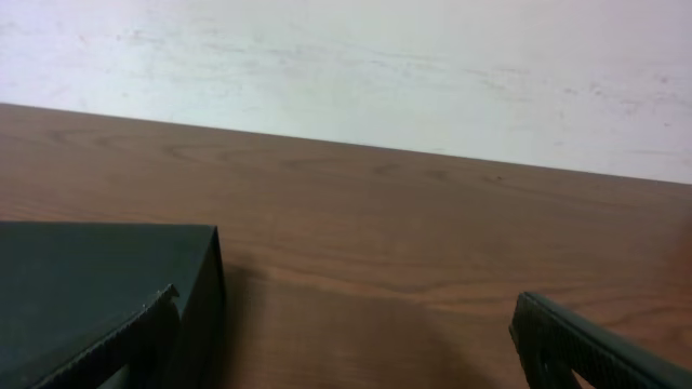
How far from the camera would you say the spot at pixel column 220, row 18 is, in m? That's 0.542 m.
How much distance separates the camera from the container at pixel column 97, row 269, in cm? 21.7 cm or so.
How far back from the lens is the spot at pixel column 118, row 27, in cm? 56.8 cm.
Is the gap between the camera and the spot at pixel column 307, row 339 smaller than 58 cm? yes
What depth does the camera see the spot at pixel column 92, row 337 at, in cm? Estimated at 6.7 cm.
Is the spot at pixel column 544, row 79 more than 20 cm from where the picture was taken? yes
